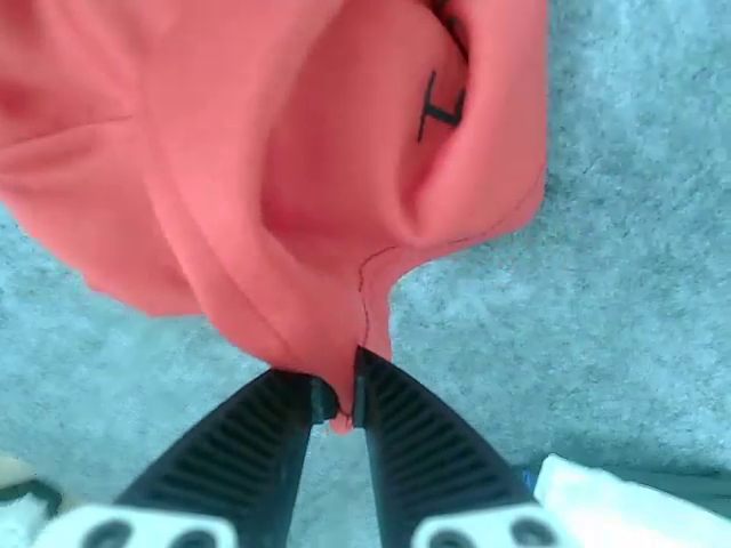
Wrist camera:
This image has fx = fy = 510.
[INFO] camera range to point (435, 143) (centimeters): 15.0
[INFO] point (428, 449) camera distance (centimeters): 9.6
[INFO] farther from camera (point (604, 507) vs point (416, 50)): point (604, 507)
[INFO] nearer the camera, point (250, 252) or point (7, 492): point (250, 252)
